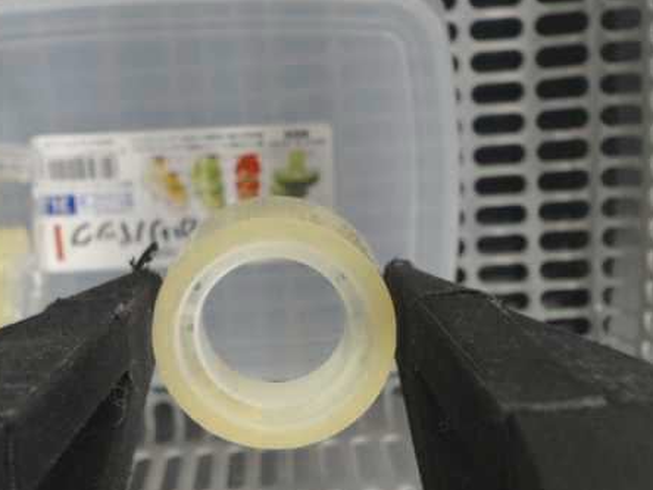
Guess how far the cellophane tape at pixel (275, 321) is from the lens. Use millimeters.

About 371 millimeters.

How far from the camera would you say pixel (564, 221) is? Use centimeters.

About 44.6 centimeters.

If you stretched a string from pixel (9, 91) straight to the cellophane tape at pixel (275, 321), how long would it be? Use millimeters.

About 134 millimeters.

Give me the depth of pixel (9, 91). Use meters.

About 0.348 meters.

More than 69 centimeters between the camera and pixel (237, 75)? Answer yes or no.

No.

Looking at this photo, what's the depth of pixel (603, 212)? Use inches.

About 17.6 inches.

